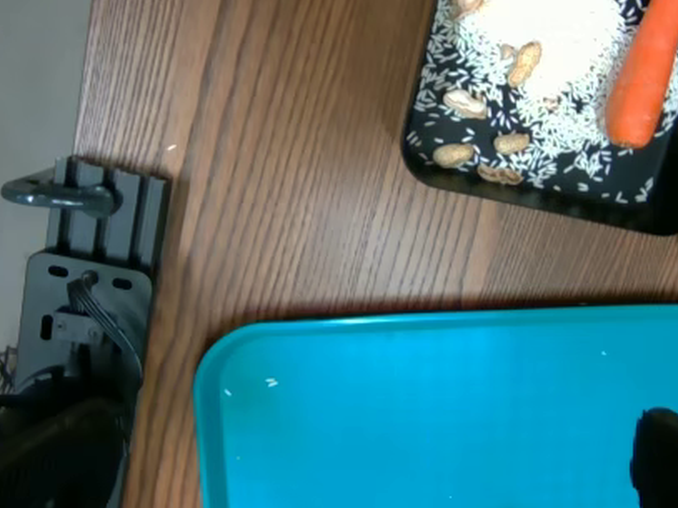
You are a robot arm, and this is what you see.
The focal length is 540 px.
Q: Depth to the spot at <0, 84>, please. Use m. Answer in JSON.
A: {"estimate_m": 1.080}
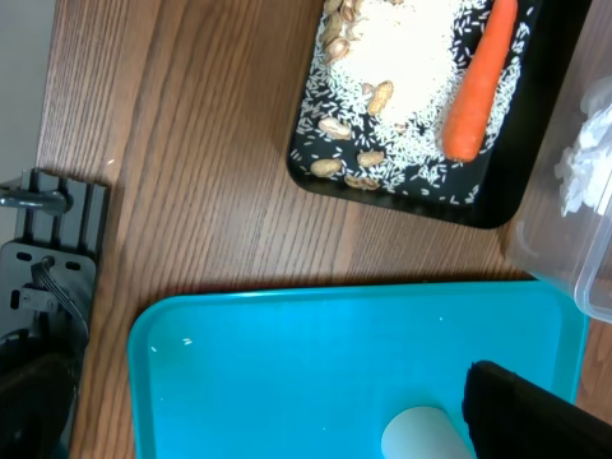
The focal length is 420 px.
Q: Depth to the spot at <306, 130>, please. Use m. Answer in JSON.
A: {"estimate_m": 0.329}
